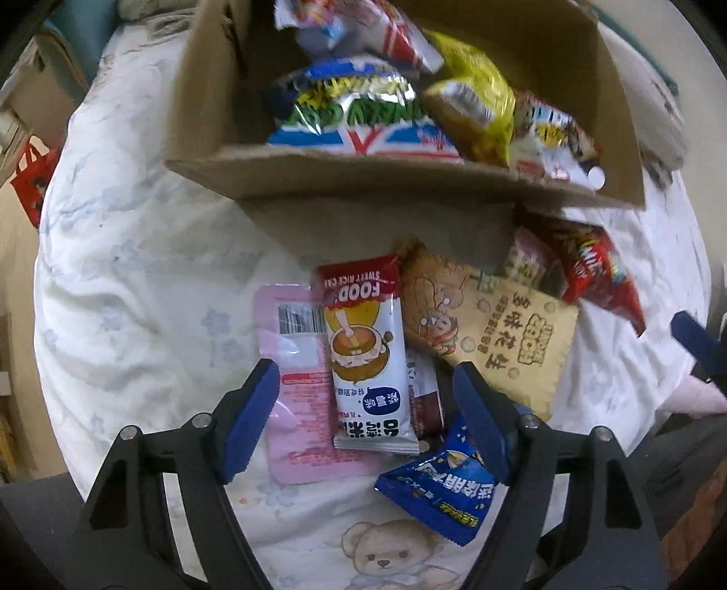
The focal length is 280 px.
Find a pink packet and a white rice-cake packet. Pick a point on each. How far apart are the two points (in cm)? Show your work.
Pink packet: at (296, 399), depth ≈ 13.3 cm
White rice-cake packet: at (370, 362), depth ≈ 12.5 cm
Difference in the image plane ≈ 4.4 cm
Depth difference = 13.3 - 12.5 = 0.8 cm
Total distance = √(difference in the image plane² + depth difference²) = √(4.4² + 0.8²) = 4.5 cm
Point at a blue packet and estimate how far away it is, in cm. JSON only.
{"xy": [438, 494], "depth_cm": 11.6}
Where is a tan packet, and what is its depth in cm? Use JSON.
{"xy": [499, 327], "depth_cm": 12.4}
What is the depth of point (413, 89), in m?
0.107
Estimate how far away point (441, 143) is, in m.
0.124
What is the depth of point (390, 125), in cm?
11.1
